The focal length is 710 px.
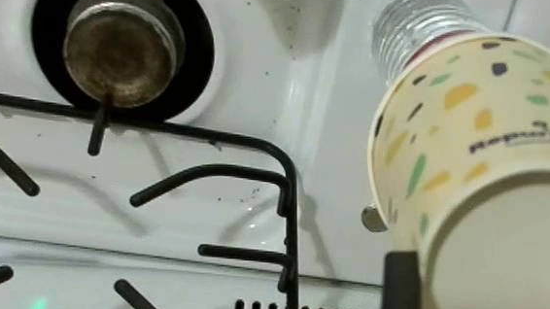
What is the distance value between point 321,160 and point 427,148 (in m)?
0.30

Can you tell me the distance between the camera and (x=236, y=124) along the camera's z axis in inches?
18.55

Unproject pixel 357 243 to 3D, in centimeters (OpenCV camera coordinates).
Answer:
(5.7, 6.2, 49.3)

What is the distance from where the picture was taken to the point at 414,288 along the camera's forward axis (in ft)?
0.45

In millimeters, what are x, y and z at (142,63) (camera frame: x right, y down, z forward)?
(-74, -52, 440)

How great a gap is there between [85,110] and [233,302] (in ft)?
0.49

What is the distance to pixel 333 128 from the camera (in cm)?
46.3

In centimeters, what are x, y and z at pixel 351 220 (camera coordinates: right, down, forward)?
(5.2, 4.5, 48.7)

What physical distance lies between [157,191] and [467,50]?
22.0cm

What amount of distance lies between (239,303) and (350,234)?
88 mm

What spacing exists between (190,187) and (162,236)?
3.8 centimetres

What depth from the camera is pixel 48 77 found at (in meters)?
0.46

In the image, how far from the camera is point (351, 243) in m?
0.49

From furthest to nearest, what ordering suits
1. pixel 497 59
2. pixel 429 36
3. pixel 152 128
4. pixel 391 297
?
pixel 152 128, pixel 429 36, pixel 497 59, pixel 391 297

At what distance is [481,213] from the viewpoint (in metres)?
0.15

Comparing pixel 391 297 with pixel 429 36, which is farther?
pixel 429 36

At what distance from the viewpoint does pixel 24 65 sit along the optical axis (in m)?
0.46

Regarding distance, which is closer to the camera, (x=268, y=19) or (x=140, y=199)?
(x=140, y=199)

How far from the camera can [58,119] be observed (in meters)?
0.47

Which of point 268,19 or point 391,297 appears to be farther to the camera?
point 268,19

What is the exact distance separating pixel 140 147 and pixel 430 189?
342 millimetres

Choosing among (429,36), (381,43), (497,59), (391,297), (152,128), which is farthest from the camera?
(152,128)

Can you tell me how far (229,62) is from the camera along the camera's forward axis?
454mm
